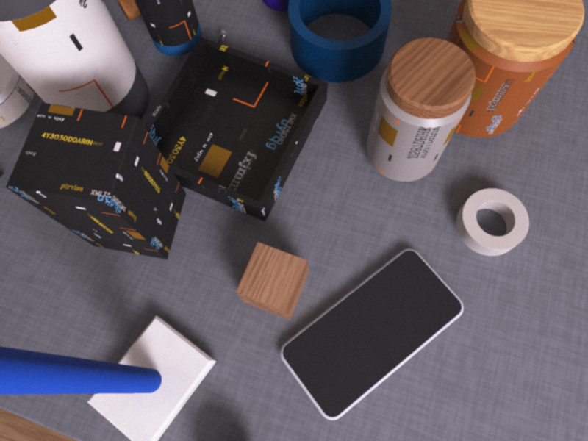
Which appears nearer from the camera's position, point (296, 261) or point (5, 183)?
point (296, 261)

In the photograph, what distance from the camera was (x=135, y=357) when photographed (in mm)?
371

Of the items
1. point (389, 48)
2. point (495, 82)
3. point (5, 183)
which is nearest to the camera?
point (495, 82)

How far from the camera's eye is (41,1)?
308 mm

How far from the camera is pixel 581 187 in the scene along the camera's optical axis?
0.42 m

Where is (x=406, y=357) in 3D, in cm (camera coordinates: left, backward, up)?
(-8.8, -37.1, -10.7)

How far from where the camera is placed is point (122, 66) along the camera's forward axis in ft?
1.33

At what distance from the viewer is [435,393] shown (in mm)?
369

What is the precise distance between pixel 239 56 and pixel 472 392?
1.167ft

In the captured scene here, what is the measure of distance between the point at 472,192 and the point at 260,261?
20.3 centimetres

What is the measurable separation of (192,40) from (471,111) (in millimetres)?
278

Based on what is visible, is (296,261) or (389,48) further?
(389,48)

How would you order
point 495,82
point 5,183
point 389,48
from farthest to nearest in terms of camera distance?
point 389,48, point 5,183, point 495,82

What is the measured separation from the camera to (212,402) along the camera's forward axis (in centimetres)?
37.2

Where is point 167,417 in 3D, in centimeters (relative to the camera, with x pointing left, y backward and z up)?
(9.5, -35.6, -14.7)

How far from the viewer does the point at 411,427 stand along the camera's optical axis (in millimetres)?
362

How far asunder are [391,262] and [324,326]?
0.08 m

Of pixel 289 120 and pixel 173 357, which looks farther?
pixel 289 120

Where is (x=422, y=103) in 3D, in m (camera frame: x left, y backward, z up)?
(-0.087, -0.321, 0.079)

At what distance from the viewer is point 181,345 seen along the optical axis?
37.3cm

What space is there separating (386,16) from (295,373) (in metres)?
0.32

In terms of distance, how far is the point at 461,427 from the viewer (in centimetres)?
36.0

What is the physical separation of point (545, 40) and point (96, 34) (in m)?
0.33
